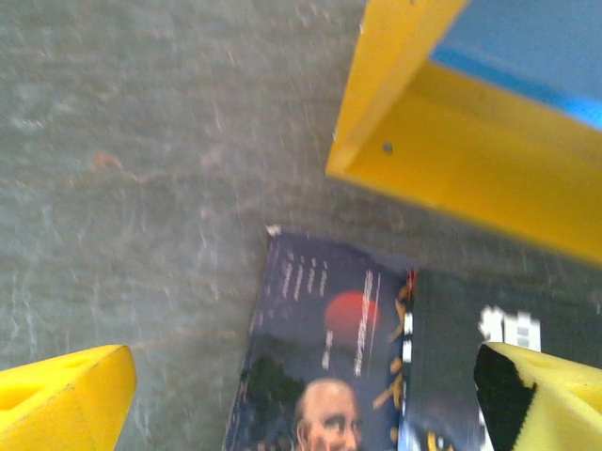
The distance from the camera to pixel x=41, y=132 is 25.8 cm.
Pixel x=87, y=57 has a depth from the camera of 28.4 cm.
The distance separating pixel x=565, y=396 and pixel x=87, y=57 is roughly 34.3 cm.
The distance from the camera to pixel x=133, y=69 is 28.9 cm.
